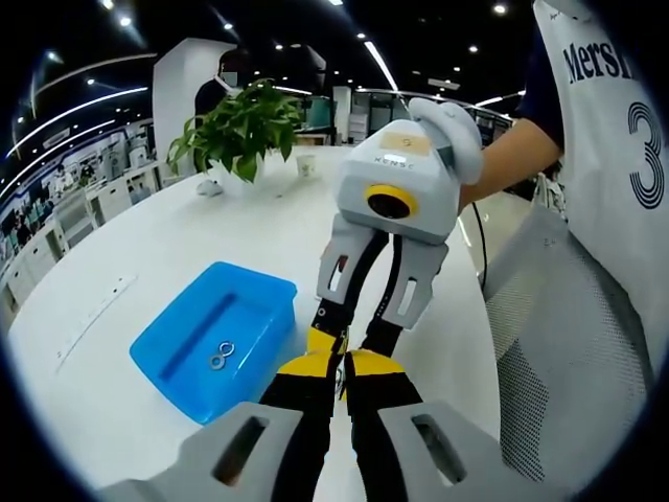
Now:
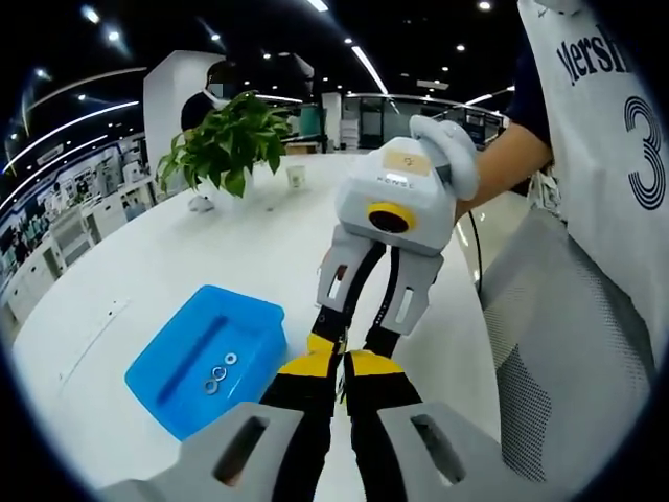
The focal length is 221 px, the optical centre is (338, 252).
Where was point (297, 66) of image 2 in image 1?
[309, 58]
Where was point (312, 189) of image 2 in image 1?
[320, 178]
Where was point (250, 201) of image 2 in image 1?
[259, 187]
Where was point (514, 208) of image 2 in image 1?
[519, 212]
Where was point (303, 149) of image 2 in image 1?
[311, 140]
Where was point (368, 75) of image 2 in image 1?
[379, 71]
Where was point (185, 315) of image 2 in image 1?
[195, 290]
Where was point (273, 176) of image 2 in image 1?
[284, 163]
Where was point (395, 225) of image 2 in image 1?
moved
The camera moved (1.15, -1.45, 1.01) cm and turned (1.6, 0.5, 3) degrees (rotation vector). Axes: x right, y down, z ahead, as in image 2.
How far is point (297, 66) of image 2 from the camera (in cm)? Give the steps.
In image 1: (309, 58)
Lens distortion: too large to triangulate
Depth ≈ 126.6 cm
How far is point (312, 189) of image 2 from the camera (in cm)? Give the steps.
In image 1: (320, 178)
Lens distortion: small
With the camera's turn undone = (320, 178) rotated by (-1.6, -0.5, -3) degrees = (315, 186)
Parallax in x = 315 - 312 = 3 px, too small to triangulate
Depth ≈ 73.9 cm
